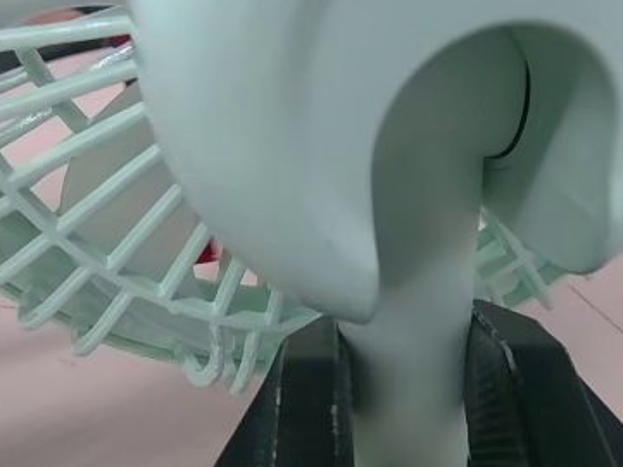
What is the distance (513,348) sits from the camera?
0.07 m

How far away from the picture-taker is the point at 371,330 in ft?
0.26

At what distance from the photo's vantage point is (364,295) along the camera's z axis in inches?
2.43

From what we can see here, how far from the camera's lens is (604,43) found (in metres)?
0.06

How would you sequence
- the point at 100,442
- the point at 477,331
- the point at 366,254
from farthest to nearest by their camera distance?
the point at 100,442 → the point at 477,331 → the point at 366,254

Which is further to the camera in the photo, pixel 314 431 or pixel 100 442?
pixel 100 442

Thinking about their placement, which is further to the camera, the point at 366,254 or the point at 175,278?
the point at 175,278

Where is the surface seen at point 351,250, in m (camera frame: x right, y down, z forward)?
(0.003, 0.002, 0.059)

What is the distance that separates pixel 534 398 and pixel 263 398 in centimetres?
2.7

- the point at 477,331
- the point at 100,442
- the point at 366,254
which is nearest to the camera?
the point at 366,254

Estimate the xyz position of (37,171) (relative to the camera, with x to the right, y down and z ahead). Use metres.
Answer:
(-0.033, -0.007, 0.083)

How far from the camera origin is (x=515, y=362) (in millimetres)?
69

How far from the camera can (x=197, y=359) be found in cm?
9.9

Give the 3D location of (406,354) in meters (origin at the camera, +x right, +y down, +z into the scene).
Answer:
(0.011, 0.015, 0.081)

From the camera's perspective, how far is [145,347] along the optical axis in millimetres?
96

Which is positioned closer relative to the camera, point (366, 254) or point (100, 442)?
point (366, 254)

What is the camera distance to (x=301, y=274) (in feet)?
0.20

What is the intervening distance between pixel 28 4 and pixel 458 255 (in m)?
0.06

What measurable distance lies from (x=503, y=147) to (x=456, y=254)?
13mm

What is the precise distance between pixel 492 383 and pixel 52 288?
2.21 inches

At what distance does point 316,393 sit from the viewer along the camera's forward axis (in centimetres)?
6.8

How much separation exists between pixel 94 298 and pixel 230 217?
40 mm

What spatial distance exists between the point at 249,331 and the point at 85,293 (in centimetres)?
2.2
